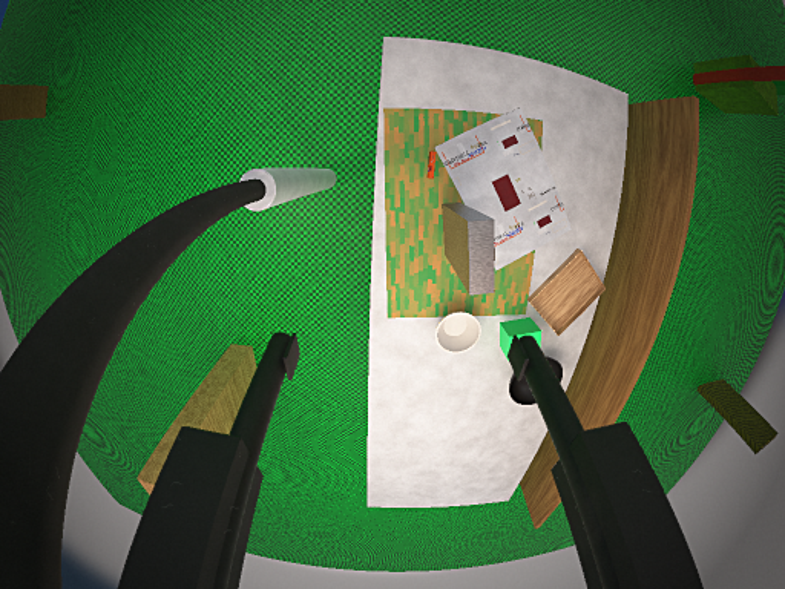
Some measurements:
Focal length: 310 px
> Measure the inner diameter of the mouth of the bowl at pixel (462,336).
Approximately 10 cm
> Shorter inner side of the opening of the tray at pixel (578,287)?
Approximately 14 cm
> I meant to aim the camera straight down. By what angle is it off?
Approximately 23°
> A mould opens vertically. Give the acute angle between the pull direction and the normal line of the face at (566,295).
Approximately 0°
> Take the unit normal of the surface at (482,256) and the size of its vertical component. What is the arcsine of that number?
Approximately 90°
